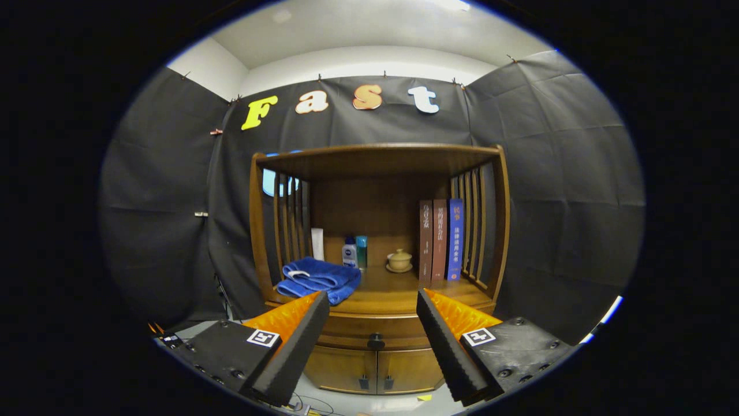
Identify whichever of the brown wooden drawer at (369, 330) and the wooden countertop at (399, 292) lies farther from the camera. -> wooden countertop
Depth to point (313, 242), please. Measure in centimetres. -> 64.4
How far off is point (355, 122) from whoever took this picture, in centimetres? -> 107.4
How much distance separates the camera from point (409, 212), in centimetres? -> 68.7
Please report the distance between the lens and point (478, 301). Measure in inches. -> 13.4
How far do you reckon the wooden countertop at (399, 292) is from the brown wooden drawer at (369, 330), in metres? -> 0.151
